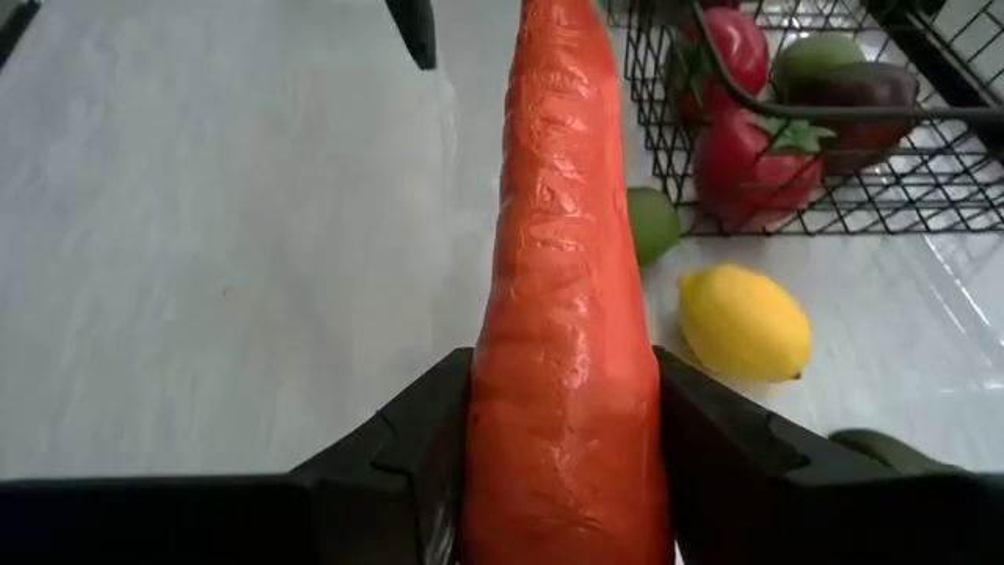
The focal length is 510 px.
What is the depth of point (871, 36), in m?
0.455
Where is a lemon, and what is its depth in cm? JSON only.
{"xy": [745, 320], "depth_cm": 24.4}
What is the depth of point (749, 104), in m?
0.201
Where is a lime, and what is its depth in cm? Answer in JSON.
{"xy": [654, 223], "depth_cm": 28.1}
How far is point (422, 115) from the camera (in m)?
0.370
